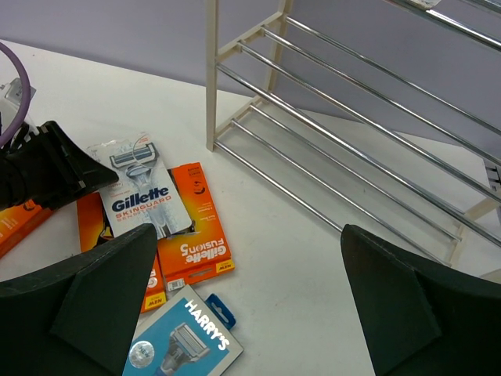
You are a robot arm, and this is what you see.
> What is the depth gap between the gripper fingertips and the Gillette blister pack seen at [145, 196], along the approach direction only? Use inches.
8.1 in
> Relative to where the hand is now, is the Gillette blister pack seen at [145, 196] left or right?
left
